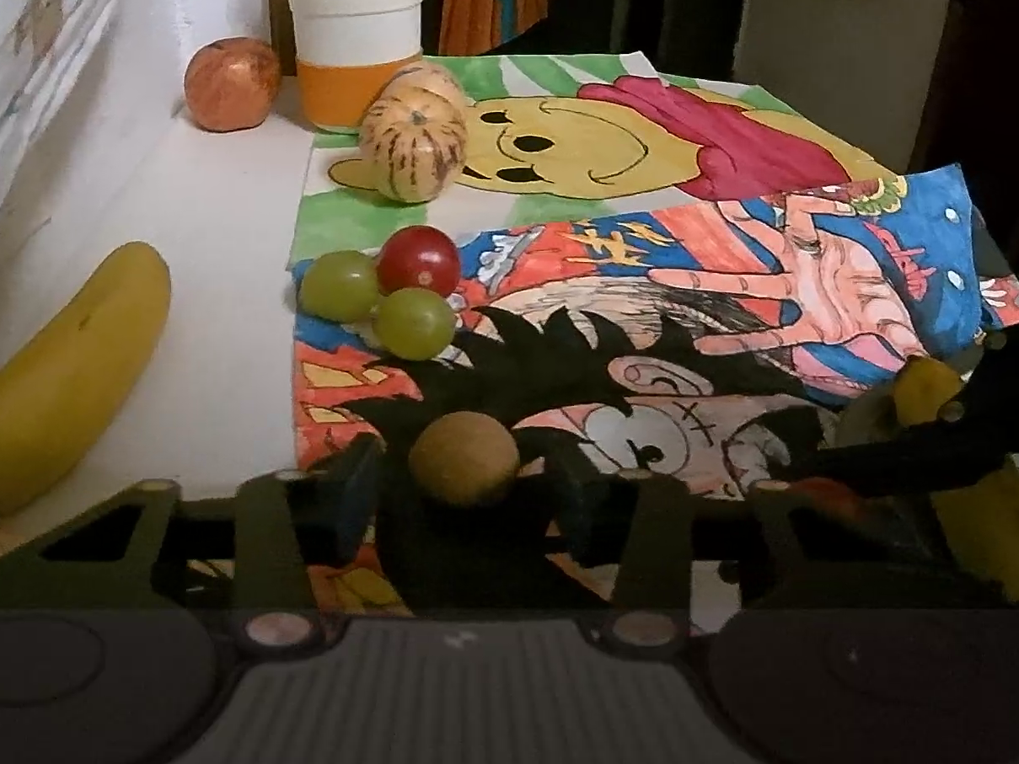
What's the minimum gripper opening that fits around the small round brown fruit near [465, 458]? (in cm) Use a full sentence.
The width across the small round brown fruit near [465, 458] works out to 2.6 cm.
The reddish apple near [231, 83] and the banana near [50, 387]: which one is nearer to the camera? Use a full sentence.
Comparing the reddish apple near [231, 83] and the banana near [50, 387], the smaller distance from the camera belongs to the banana.
